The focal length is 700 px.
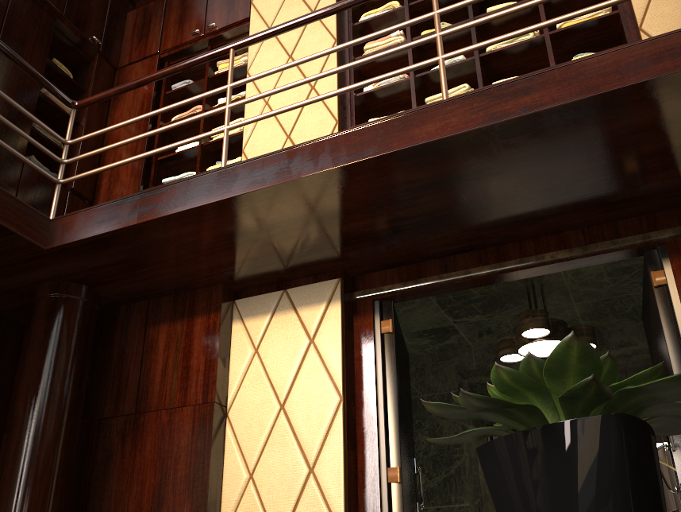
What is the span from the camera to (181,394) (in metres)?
3.32

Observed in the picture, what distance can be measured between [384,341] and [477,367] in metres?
1.46

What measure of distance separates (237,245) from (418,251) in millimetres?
828

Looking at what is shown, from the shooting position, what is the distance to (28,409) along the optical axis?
318cm

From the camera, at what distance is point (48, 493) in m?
3.05

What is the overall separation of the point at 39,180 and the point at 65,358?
1.28 meters

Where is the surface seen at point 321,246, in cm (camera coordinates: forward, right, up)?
(320, -9, 4)

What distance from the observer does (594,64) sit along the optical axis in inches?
93.7

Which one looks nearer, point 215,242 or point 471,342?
point 215,242

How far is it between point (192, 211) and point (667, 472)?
3152mm

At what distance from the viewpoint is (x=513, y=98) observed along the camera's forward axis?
246 centimetres

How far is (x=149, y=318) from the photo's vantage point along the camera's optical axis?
3619mm

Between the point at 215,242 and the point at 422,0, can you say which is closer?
the point at 215,242

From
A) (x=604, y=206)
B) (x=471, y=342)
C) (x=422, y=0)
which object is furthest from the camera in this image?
(x=471, y=342)

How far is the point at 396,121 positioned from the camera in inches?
104

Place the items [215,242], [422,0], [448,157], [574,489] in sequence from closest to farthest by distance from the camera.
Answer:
[574,489] < [448,157] < [215,242] < [422,0]

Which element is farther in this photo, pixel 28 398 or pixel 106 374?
pixel 106 374

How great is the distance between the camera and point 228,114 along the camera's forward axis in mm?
3108

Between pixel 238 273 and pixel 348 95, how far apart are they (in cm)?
125

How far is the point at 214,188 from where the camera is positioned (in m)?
2.89

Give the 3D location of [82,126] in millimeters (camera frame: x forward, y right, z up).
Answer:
(4509, -1666, 834)

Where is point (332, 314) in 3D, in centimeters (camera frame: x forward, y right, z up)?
(328, -4, -27)

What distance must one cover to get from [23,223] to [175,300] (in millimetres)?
842
